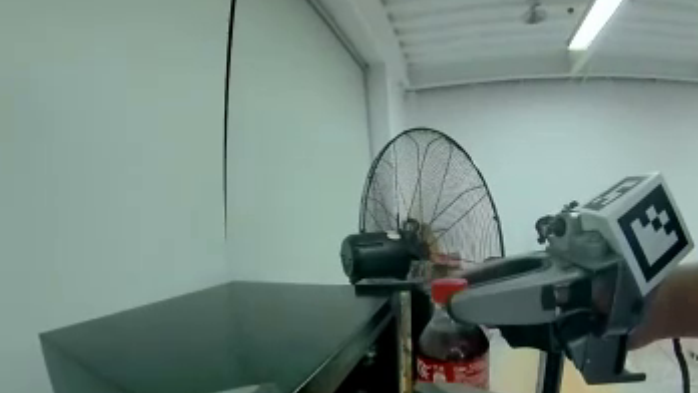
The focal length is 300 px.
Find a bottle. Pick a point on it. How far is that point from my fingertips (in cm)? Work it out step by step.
Where the fingertips would meet: pixel (372, 376), depth ≈ 11.0 cm
Bottle: pixel (452, 347), depth ≈ 22.6 cm
Ahead = object depth − fingertip depth = 22.6 − 11.0 = 11.6 cm
Right of the fingertips ≈ 7.2 cm
Down from the fingertips ≈ 3.5 cm
Distance = √(ahead² + right² + down²) = √(11.6² + 7.2² + 3.5²) = 14.1 cm
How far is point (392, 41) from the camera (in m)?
2.492
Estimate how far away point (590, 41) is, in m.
1.760
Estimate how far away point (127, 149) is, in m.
0.678
